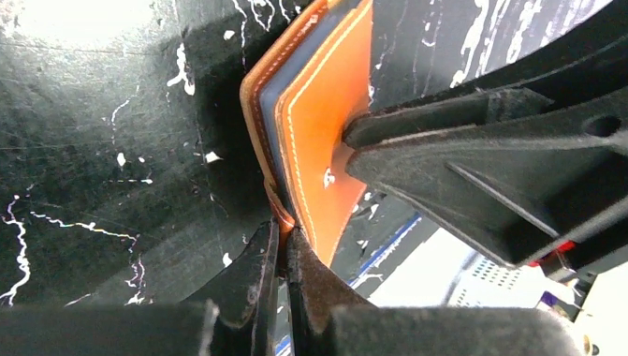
In this photo, of the point at (540, 138) and the point at (427, 12), the more distant one is the point at (427, 12).
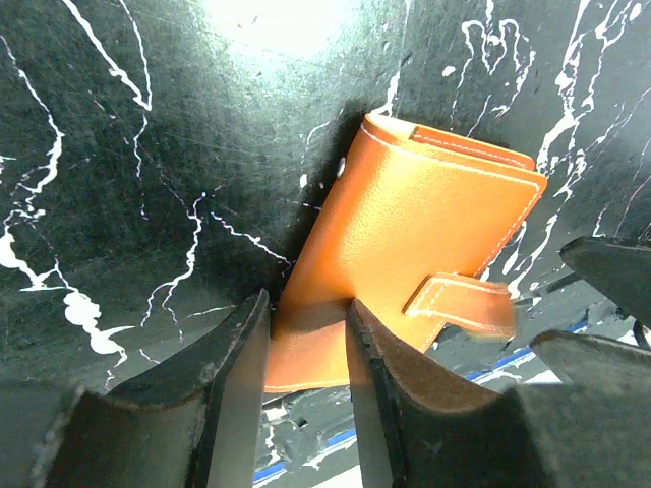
In this photo, of the point at (649, 254) and the point at (368, 46), the more distant one is the point at (649, 254).
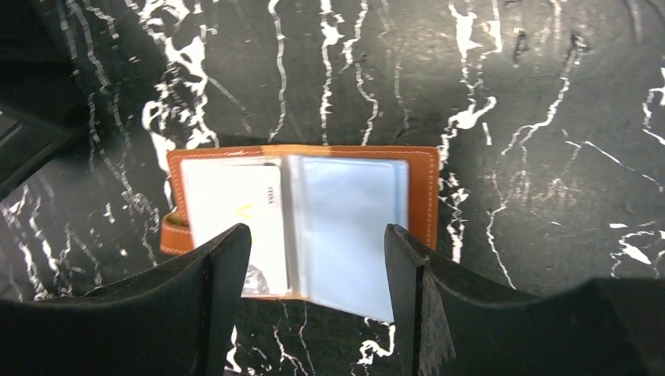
In this photo, of the point at (317, 153) and the point at (281, 335), the more distant one is the point at (281, 335).
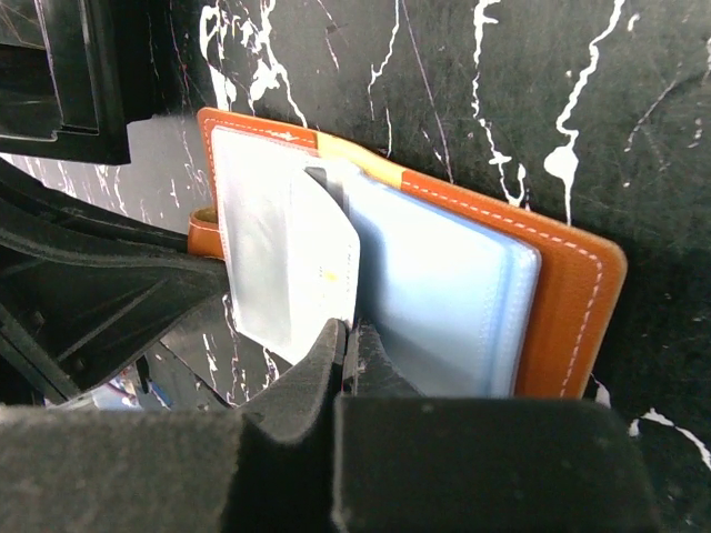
In this photo, of the point at (379, 152) and the point at (583, 249), the more distant one is the point at (379, 152).
